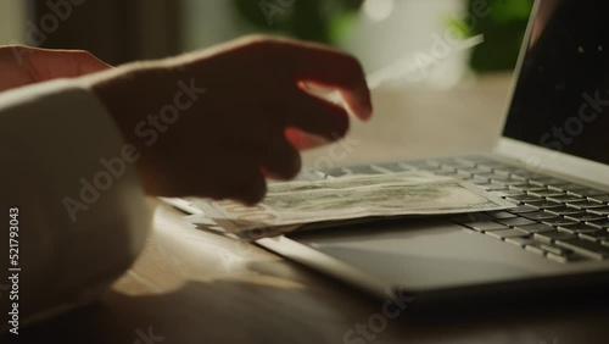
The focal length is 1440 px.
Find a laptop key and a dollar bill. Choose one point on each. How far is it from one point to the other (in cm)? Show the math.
Laptop key: at (536, 228), depth ≈ 61.2 cm
Dollar bill: at (350, 200), depth ≈ 65.0 cm
Offset across the image ≈ 7.9 cm
Depth offset = 65.0 - 61.2 = 3.8 cm
Total distance = √(offset across the image² + depth offset²) = √(7.9² + 3.8²) = 8.8 cm
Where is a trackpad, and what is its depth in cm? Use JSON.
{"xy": [424, 254], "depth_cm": 57.3}
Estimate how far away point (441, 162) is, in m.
0.778
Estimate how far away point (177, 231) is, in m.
0.656
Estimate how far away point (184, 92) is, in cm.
54.5
